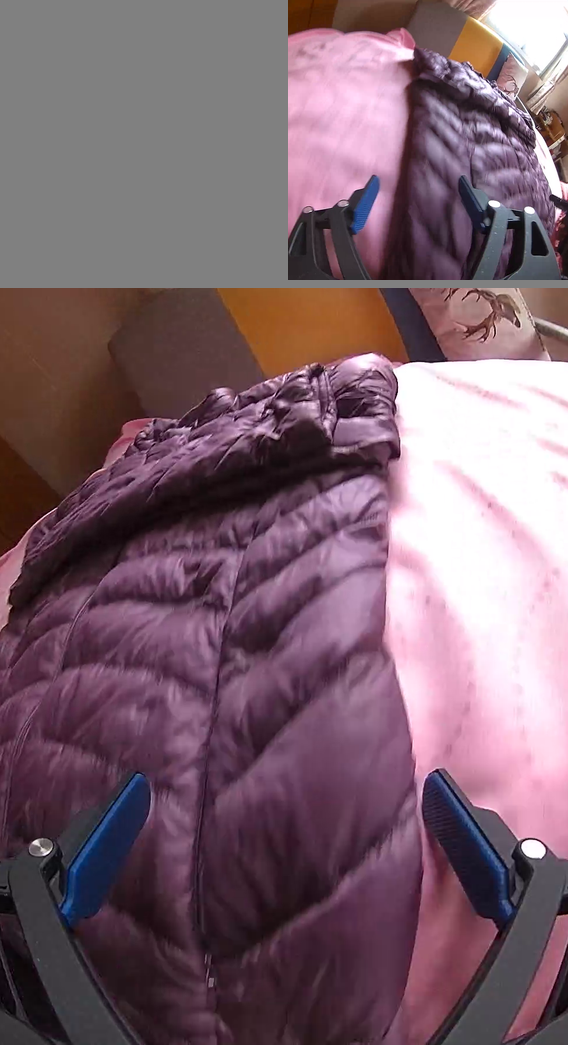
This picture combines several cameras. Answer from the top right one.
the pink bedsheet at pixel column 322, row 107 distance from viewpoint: 5.3 inches
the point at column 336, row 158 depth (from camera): 4.5 inches
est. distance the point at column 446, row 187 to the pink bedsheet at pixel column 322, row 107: 7.3 inches
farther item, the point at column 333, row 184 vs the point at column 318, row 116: The point at column 318, row 116
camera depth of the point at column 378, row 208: 4.1 inches
